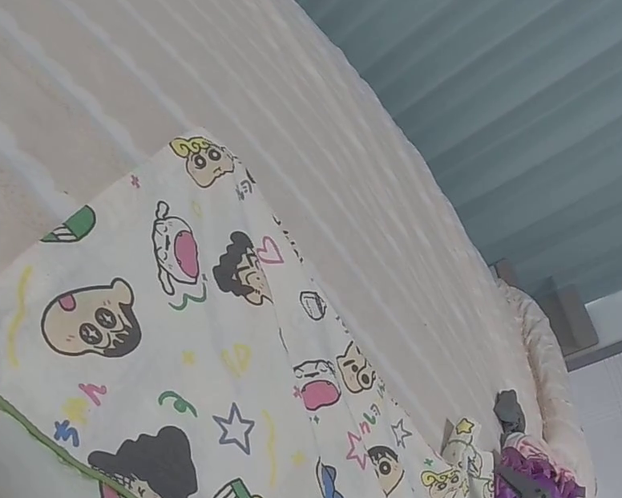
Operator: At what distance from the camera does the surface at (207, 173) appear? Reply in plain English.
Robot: About 28.6 cm from the camera.
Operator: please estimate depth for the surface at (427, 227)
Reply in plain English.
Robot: Looks like 82.5 cm.
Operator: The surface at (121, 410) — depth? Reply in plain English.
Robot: Roughly 15.0 cm.
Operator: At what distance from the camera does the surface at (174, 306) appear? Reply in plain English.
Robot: Close to 20.3 cm.
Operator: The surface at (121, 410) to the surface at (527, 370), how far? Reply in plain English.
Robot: Somewhere around 119.6 cm.
